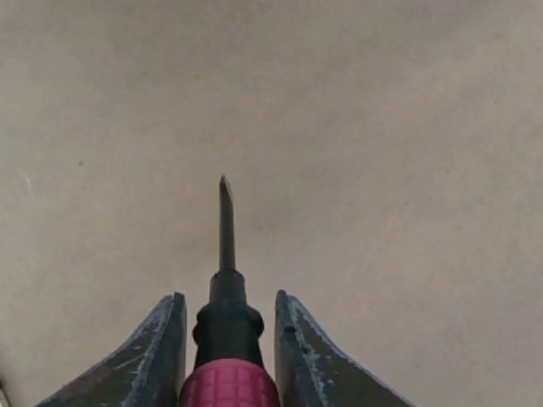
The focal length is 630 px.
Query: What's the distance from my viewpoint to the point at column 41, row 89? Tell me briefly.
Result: Close to 0.232 meters.
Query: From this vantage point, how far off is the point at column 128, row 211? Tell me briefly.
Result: Close to 0.243 meters.
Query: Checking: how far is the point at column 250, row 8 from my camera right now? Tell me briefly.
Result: Roughly 0.242 meters.
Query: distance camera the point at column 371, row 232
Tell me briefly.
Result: Approximately 0.260 meters.
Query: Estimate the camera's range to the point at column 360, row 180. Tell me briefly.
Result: Depth: 0.257 meters.
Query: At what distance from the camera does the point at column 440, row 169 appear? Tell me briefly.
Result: Estimated at 0.262 meters.
